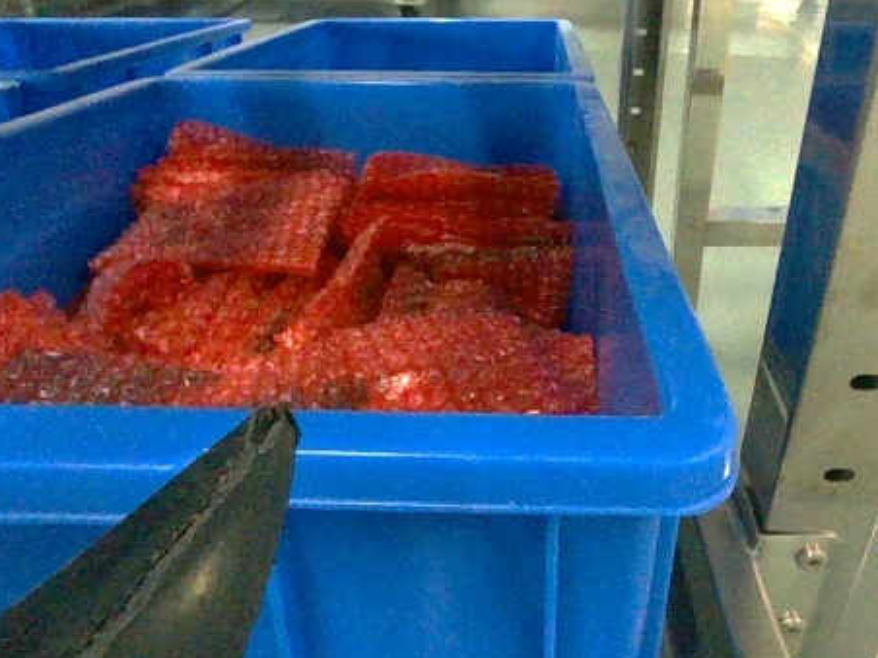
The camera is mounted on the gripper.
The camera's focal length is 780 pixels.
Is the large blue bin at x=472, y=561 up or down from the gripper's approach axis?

down

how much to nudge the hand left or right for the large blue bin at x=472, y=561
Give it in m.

0.025 left

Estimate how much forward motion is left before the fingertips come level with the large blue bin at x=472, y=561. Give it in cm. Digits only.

5.0

